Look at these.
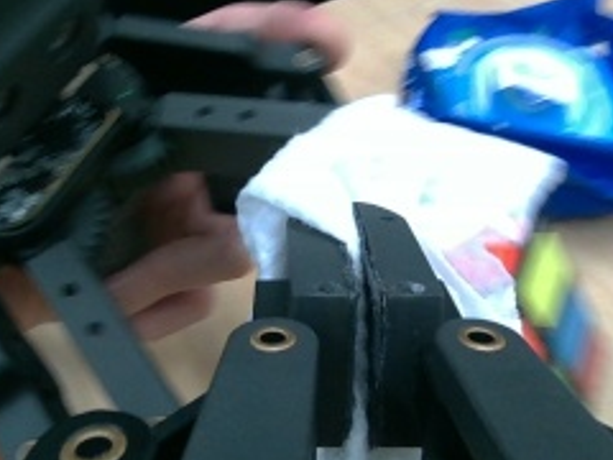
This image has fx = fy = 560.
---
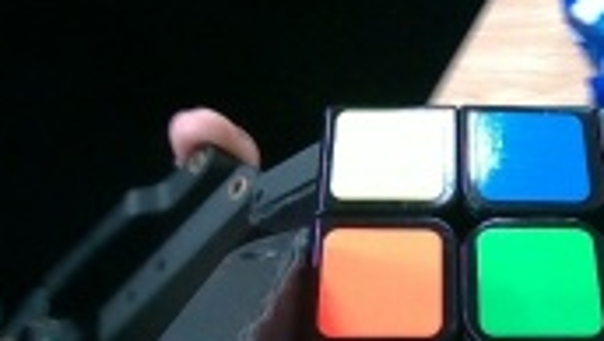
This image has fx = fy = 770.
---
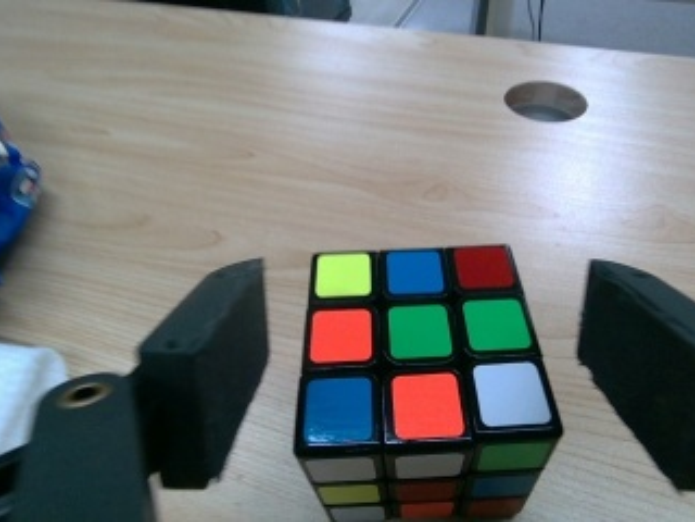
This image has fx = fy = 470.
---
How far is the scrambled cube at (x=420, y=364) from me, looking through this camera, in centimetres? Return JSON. {"estimate_cm": 10.7}
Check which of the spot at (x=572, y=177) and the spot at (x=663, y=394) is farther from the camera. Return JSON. {"estimate": "spot at (x=572, y=177)"}
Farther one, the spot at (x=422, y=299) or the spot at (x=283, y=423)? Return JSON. {"estimate": "spot at (x=283, y=423)"}
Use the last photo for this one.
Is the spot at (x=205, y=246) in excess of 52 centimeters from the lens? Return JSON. {"estimate": false}
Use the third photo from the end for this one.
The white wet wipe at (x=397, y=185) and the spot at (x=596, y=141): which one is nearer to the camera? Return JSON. {"estimate": "white wet wipe at (x=397, y=185)"}
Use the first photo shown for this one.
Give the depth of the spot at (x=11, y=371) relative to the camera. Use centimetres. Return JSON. {"estimate_cm": 10.1}
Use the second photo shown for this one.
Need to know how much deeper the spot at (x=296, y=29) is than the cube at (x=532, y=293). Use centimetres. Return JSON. {"estimate_cm": 87.5}
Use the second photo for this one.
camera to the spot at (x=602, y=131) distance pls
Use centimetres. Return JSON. {"estimate_cm": 9.5}
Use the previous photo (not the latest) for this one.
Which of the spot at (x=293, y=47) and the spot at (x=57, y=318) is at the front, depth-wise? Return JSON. {"estimate": "spot at (x=57, y=318)"}
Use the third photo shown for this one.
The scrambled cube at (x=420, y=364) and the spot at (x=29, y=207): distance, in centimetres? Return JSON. {"estimate_cm": 20.8}
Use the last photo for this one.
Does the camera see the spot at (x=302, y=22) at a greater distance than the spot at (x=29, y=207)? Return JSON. {"estimate": true}
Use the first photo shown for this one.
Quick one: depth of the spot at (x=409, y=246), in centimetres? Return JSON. {"estimate_cm": 8.6}
